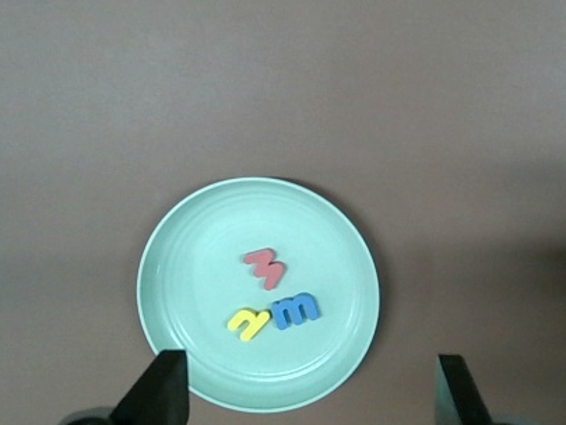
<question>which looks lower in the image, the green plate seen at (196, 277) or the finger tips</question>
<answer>In the image, the finger tips appear lower than the green plate seen at (196, 277).</answer>
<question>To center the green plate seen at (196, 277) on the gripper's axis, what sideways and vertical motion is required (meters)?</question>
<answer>The in-plane displacement from the gripper axis to the green plate seen at (196, 277) amounts to 0.118 m left and 0.043 m down.</answer>
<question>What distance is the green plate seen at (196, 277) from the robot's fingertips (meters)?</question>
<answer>Distance is 0.322 m.</answer>
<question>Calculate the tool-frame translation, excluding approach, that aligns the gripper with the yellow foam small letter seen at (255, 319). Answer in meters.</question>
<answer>To line the gripper up with the yellow foam small letter seen at (255, 319) in its own frame, it should move 0.067 m left and 0.078 m down.</answer>
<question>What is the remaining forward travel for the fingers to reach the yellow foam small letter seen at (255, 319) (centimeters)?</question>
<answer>Roughly 29.0 cm ahead of the tips.</answer>
